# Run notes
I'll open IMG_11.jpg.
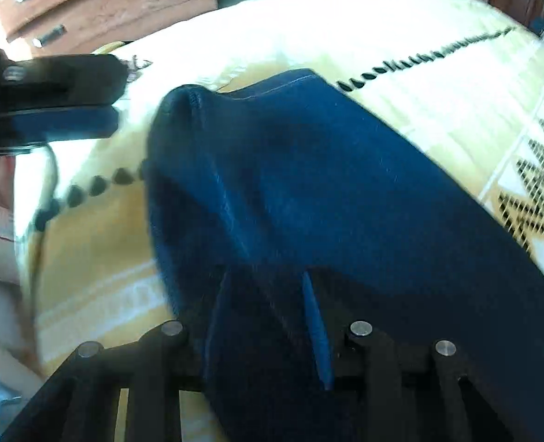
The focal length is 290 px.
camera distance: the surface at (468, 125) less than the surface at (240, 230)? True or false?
False

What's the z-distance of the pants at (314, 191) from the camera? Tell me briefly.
Roughly 5.4 inches from the viewpoint.

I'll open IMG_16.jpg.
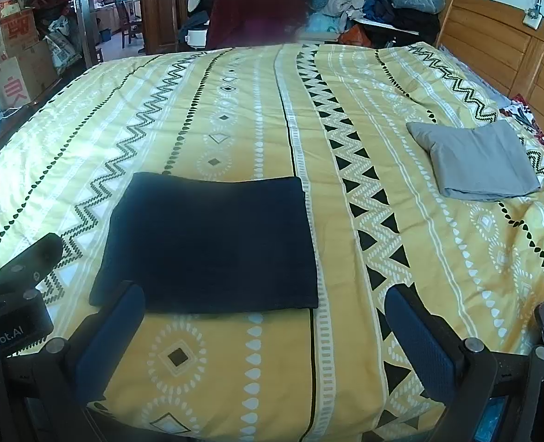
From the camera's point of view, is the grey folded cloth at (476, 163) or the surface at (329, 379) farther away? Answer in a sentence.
I think the grey folded cloth at (476, 163).

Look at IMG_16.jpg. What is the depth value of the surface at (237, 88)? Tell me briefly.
About 33.1 inches from the camera.

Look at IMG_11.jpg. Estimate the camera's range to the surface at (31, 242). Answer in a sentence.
The depth is 5.1 inches.

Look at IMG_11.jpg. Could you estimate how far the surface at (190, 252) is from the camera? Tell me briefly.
Close to 4.9 inches.

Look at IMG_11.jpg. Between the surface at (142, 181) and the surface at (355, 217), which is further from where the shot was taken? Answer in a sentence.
The more distant is the surface at (142, 181).

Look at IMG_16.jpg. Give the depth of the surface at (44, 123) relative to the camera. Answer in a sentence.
The depth is 26.4 inches.

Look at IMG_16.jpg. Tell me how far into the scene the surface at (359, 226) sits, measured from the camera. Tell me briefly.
Estimated at 18.5 inches.

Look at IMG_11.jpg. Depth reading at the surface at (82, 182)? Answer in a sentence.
I'd say 6.2 inches.

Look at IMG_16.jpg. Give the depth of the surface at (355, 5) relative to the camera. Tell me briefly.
Somewhere near 47.5 inches.

